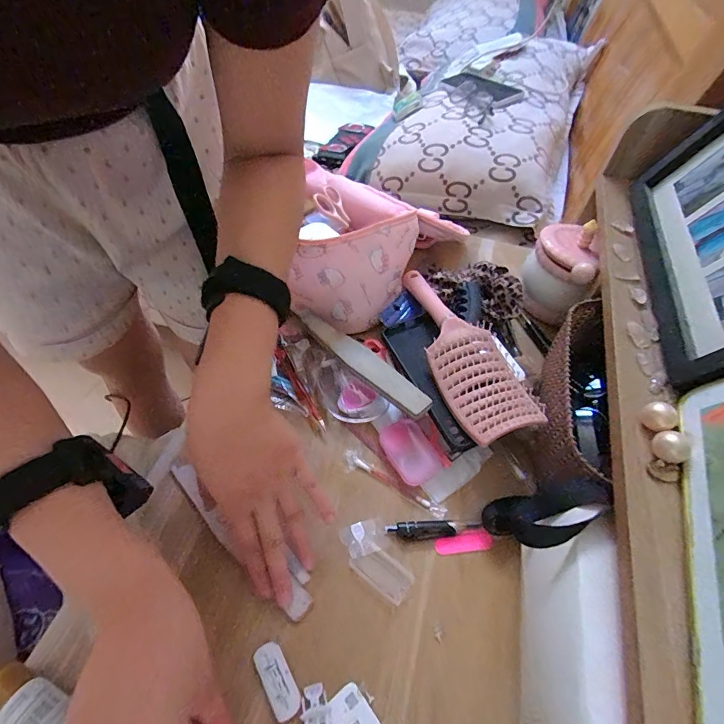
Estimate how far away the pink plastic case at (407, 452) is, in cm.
38.2
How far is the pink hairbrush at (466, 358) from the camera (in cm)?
39.8
